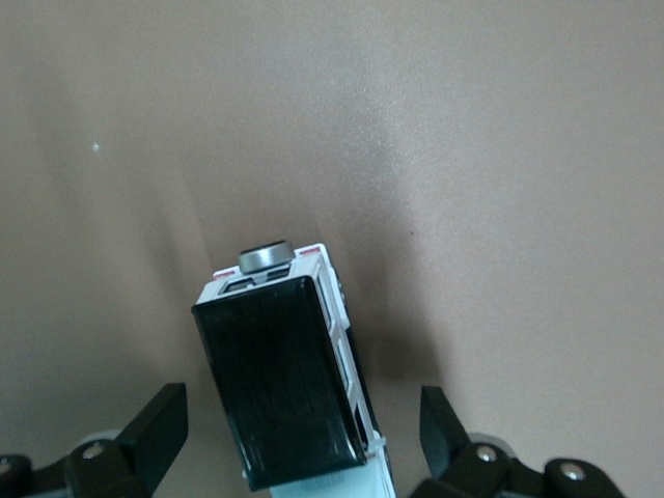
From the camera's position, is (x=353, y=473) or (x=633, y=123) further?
(x=633, y=123)

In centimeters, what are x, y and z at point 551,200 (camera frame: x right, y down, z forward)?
(9.5, -2.2, 17.6)

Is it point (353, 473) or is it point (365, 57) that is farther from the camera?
point (365, 57)

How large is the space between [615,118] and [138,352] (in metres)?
0.24

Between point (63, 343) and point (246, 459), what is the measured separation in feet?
0.38

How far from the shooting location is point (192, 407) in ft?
0.63

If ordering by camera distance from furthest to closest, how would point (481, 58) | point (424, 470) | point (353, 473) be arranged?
1. point (424, 470)
2. point (481, 58)
3. point (353, 473)

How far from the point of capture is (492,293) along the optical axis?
181mm

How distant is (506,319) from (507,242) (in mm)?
35

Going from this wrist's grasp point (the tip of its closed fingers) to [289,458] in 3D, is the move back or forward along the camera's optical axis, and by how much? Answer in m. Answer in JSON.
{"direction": "back", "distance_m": 0.029}

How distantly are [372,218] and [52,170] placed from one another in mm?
148

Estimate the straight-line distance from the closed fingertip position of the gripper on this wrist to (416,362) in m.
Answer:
0.05

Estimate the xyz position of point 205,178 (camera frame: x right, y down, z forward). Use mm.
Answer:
(-58, -32, 180)

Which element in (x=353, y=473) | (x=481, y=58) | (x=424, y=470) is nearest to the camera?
(x=353, y=473)

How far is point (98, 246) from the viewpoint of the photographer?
0.18 meters

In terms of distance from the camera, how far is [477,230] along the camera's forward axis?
0.18 meters

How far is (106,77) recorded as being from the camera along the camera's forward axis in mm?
176

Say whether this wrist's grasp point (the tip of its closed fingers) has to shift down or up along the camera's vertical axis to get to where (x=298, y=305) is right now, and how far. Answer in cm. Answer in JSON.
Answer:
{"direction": "up", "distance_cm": 4.2}

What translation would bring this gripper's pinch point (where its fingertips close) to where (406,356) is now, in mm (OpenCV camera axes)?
(44, -11, 22)

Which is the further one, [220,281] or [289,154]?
[289,154]

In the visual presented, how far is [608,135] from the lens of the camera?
17.2 centimetres

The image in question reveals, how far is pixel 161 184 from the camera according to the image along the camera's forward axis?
18.1 cm

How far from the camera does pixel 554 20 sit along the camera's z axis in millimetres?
167

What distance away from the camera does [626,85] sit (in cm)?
16.9

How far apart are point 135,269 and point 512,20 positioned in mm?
199

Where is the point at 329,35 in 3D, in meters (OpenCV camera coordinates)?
(-0.002, -0.092, 0.171)

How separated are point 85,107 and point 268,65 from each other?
0.277ft
